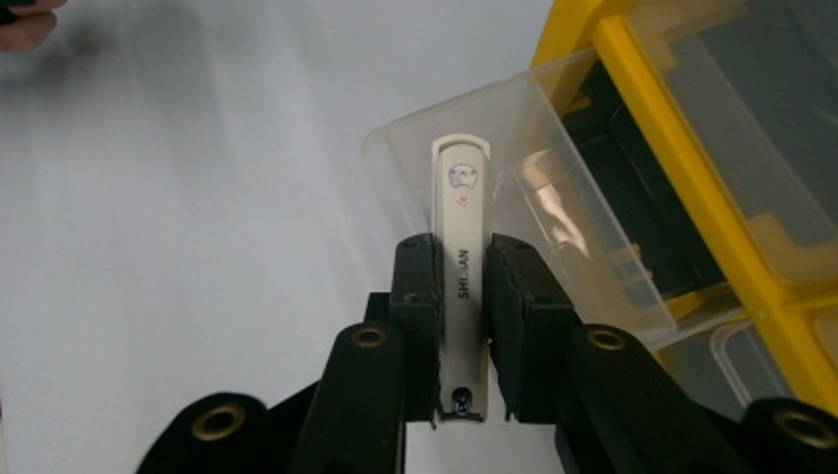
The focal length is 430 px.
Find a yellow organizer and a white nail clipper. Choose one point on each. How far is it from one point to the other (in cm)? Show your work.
Yellow organizer: pixel (752, 204), depth ≈ 13.7 cm
White nail clipper: pixel (461, 151), depth ≈ 8.9 cm
Offset across the image ≈ 9.9 cm
Depth offset = 13.7 − 8.9 = 4.8 cm
Straight-line distance = √(offset across the image² + depth offset²) = √(9.9² + 4.8²) = 11.0 cm
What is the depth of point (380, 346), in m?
0.065
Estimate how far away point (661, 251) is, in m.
0.234
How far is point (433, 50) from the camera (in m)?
0.305
